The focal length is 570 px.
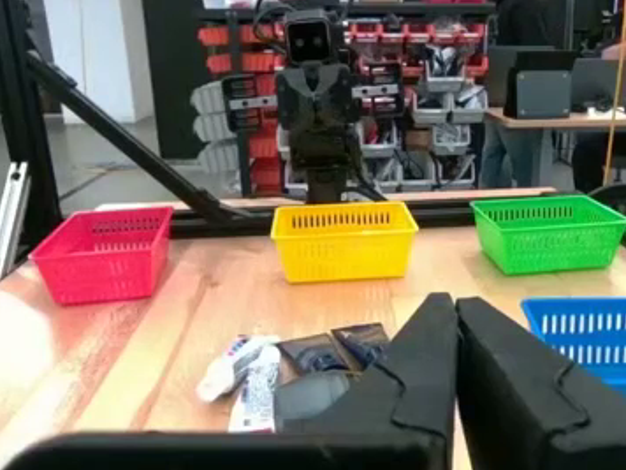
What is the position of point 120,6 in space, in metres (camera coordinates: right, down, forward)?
(-1.201, -1.449, 3.787)

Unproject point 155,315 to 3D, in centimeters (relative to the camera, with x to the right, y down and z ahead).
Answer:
(-14.5, 7.6, 56.6)

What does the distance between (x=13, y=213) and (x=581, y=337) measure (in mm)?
632

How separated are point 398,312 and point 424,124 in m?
1.71

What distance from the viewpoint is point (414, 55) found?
211.2cm

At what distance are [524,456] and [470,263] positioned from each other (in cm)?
59.6

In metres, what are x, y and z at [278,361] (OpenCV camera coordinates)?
(-0.024, 0.095, 0.442)

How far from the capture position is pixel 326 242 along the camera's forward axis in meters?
0.59

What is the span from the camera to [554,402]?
0.204ft

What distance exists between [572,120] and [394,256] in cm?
165.2

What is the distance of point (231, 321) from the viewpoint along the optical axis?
54.7 cm

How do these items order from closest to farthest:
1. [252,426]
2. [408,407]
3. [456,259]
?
[408,407]
[252,426]
[456,259]

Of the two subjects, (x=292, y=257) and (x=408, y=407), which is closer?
(x=408, y=407)

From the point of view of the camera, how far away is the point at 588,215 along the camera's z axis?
0.64m

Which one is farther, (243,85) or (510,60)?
(510,60)

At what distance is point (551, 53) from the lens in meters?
2.00

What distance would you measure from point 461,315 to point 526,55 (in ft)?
7.10

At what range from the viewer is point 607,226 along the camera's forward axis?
0.57 metres

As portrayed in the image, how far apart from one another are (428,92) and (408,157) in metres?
0.26

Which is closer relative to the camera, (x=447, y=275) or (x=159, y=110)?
(x=447, y=275)

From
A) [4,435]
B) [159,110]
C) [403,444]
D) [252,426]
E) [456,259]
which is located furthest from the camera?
[159,110]

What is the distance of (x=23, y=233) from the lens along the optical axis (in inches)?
29.24

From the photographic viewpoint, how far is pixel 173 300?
0.60 m
